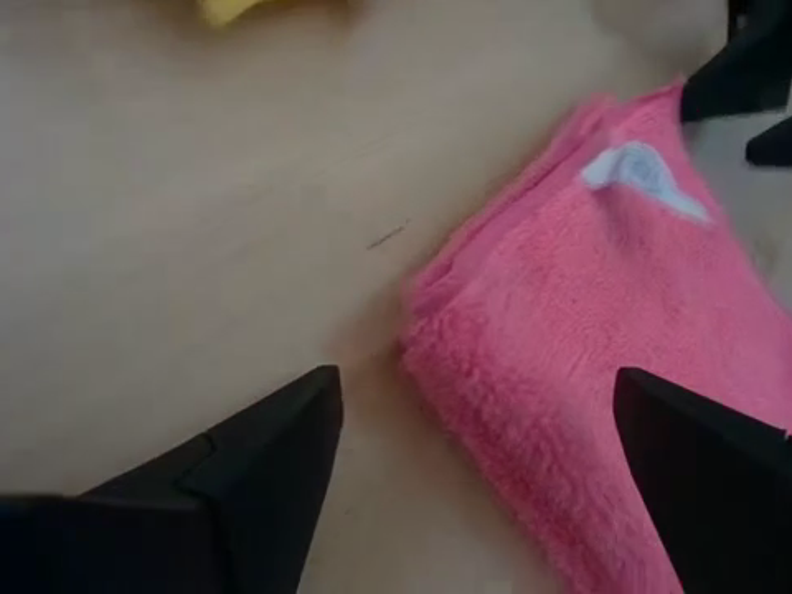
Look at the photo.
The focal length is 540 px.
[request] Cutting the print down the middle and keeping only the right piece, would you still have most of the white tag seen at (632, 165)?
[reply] yes
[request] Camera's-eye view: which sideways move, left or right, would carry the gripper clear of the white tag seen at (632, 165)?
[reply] left
